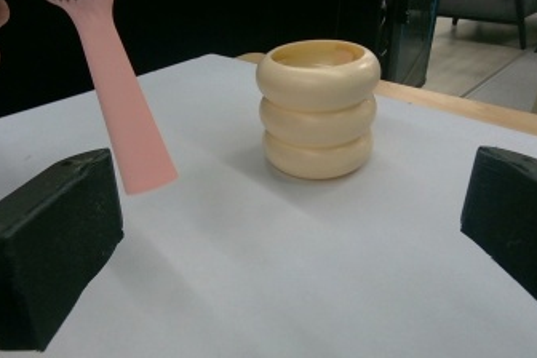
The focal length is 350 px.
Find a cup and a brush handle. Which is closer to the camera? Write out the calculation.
Cup: at (320, 109), depth ≈ 26.7 cm
Brush handle: at (125, 109), depth ≈ 19.2 cm
Compare the depths: 19.2 < 26.7
Closer: brush handle
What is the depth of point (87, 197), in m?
0.075
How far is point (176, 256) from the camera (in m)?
0.245
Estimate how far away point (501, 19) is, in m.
2.751
